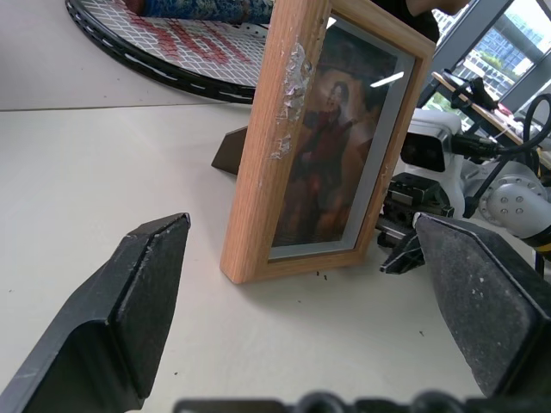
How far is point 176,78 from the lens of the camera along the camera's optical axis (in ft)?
1.130

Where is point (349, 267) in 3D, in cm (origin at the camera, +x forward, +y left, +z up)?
(28.6, -6.2, -5.0)

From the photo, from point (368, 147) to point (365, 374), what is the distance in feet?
0.514

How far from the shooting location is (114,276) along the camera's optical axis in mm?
68

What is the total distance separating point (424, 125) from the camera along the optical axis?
283 millimetres

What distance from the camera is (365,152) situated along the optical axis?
0.254 m

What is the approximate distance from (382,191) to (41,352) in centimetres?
24.4

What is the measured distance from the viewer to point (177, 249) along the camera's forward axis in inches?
3.67

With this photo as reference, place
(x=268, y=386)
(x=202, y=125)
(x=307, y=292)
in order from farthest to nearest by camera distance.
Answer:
1. (x=202, y=125)
2. (x=307, y=292)
3. (x=268, y=386)

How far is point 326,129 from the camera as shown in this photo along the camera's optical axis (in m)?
0.223

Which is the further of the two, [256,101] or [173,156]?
[173,156]

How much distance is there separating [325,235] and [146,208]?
130 millimetres

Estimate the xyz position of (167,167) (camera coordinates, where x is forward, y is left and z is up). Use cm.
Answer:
(26.2, 8.3, 3.1)

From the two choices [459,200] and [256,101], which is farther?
[459,200]

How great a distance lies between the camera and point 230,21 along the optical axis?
22.02 inches

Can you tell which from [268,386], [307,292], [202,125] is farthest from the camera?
[202,125]

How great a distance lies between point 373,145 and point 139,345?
0.225 metres

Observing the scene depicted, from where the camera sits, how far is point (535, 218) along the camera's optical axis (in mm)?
321

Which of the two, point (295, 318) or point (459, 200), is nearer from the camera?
point (295, 318)

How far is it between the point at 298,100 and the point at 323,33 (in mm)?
37

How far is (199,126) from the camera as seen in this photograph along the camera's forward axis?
0.322m

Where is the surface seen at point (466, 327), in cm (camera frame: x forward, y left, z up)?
(7.8, -4.4, -2.8)
